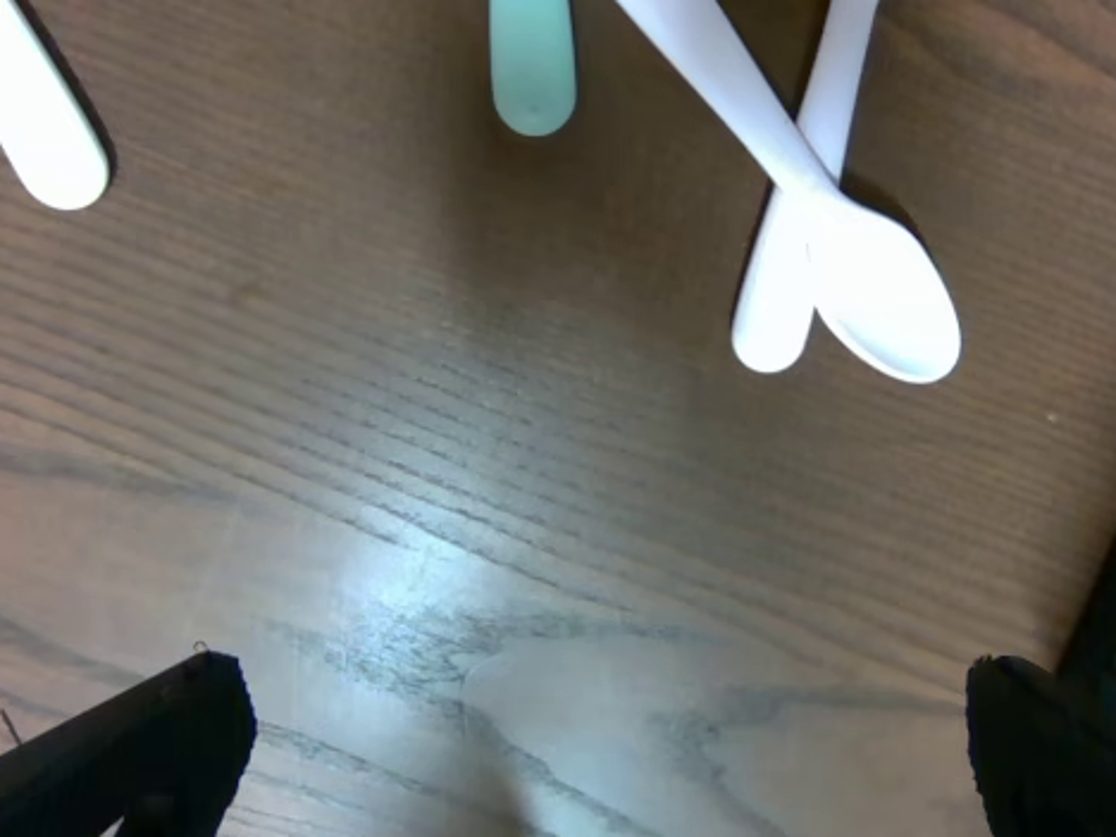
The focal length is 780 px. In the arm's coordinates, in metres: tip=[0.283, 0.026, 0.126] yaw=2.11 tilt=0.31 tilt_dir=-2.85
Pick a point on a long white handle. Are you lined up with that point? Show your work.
Long white handle: at (34, 115)
Spot straight below the gripper: (557, 467)
Gap right in the picture ≈ -0.138 m
Gap up in the picture ≈ 0.095 m
Picture right, in the arm's axes = (cos(yaw), sin(yaw)) = (cos(2.11), sin(2.11)) = (-0.513, 0.858)
Picture up, in the arm's axes = (-sin(yaw), cos(yaw)) = (-0.858, -0.513)
Move = gap right * picture right + gap up * picture up = -0.138 * (-0.513, 0.858) + 0.095 * (-0.858, -0.513) = (-0.011, -0.167) m
Target = tip + move = (0.283, 0.026) + (-0.011, -0.167) = (0.272, -0.141) m
Distance to move = sqrt((-0.011)^2 + (-0.167)^2) = 0.167 m
Lined up (within 0.02 m)? 0.167 >= 0.02, so no
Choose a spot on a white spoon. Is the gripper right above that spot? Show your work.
White spoon: at (883, 294)
Spot straight below the gripper: (557, 467)
Gap right in the picture ≈ 0.090 m
Gap up in the picture ≈ 0.052 m
Picture right, in the arm's axes = (cos(yaw), sin(yaw)) = (cos(2.11), sin(2.11)) = (-0.513, 0.858)
Picture up, in the arm's axes = (-sin(yaw), cos(yaw)) = (-0.858, -0.513)
Move = gap right * picture right + gap up * picture up = 0.090 * (-0.513, 0.858) + 0.052 * (-0.858, -0.513) = (-0.091, 0.051) m
Target = tip + move = (0.283, 0.026) + (-0.091, 0.051) = (0.192, 0.077) m
Distance to move = sqrt((-0.091)^2 + 0.051^2) = 0.104 m
Lined up (within 0.02 m)? 0.104 >= 0.02, so no
